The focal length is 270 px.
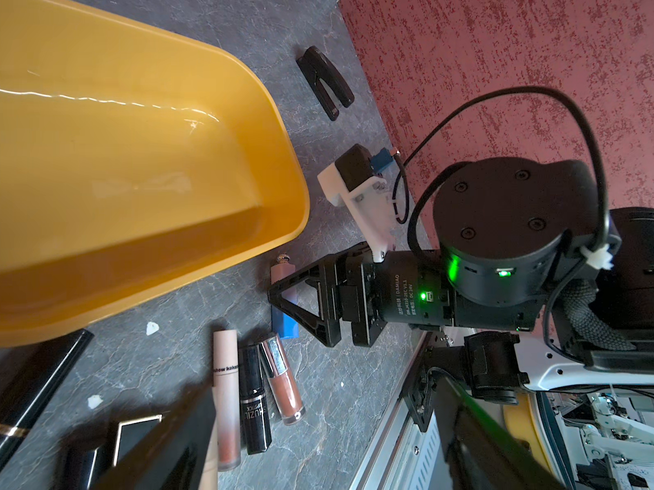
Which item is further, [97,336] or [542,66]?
[542,66]

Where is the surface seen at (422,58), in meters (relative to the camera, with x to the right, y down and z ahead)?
(0.220, -0.405, 0.637)

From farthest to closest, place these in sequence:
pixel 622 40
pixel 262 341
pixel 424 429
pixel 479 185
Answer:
pixel 622 40 > pixel 424 429 > pixel 262 341 > pixel 479 185

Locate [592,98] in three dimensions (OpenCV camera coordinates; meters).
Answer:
(0.490, -0.253, 0.509)

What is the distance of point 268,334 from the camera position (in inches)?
10.72

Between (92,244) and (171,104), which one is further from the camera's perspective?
(171,104)

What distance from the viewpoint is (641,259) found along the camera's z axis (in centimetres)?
15.7

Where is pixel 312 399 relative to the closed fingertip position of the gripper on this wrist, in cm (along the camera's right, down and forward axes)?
(-1.5, 10.3, 19.6)

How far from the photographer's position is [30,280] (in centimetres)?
15.8

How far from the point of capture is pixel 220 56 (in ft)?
0.763

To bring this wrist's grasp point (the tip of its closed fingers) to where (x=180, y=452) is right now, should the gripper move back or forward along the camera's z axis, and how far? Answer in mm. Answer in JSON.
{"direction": "back", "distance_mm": 20}

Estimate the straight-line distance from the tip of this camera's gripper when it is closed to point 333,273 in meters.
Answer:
0.118

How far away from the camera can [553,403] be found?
0.742 meters

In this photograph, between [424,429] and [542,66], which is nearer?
[424,429]

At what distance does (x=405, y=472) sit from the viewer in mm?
368

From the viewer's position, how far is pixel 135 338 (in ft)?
0.629

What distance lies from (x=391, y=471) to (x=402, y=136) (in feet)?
2.138

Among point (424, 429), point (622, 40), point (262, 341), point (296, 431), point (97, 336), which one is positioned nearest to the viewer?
point (97, 336)

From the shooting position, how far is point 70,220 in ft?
0.588

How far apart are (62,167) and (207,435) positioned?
0.197m

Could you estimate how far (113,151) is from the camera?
208mm

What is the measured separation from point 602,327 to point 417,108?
633 mm

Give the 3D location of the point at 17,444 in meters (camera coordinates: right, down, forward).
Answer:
(-0.150, 0.091, 0.132)

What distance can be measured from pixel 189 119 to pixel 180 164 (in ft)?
0.162

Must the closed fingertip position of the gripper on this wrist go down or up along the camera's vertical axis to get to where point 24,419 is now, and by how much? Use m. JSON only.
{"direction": "down", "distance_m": 0.031}

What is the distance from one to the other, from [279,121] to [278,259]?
13.0 centimetres

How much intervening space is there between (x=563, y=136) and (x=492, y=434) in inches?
26.95
